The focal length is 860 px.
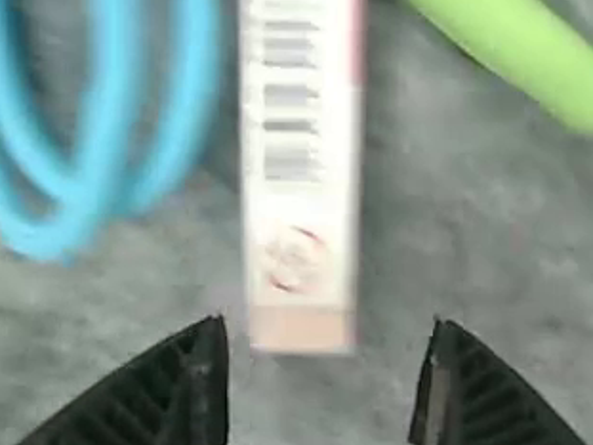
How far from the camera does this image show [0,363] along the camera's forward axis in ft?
0.498

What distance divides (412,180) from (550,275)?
3.1 cm

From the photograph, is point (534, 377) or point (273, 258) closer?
point (273, 258)

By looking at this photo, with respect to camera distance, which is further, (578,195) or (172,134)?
(578,195)

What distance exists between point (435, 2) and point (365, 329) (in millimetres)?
59

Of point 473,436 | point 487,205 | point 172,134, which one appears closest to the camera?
point 473,436

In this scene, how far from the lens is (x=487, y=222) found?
5.95 inches

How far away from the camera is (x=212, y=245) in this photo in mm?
149

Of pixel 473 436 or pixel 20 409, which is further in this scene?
pixel 20 409

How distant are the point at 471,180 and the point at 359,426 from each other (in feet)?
0.164

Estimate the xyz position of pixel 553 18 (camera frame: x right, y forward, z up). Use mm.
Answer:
(39, 132, 31)

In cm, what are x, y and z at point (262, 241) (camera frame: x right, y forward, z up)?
(-0.5, 13.6, -0.3)

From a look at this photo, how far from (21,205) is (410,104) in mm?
66

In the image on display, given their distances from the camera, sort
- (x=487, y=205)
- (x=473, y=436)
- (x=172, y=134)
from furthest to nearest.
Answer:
(x=487, y=205) > (x=172, y=134) > (x=473, y=436)

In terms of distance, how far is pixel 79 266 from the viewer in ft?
0.486

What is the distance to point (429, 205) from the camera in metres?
0.150

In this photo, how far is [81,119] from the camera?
14.2 cm

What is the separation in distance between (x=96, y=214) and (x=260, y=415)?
0.180ft

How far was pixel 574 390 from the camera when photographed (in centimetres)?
16.1

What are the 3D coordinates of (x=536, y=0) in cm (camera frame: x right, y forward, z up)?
(3.7, 13.1, 3.4)

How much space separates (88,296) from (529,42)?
0.084 m

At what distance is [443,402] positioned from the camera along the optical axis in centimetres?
11.8

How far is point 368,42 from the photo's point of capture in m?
0.142
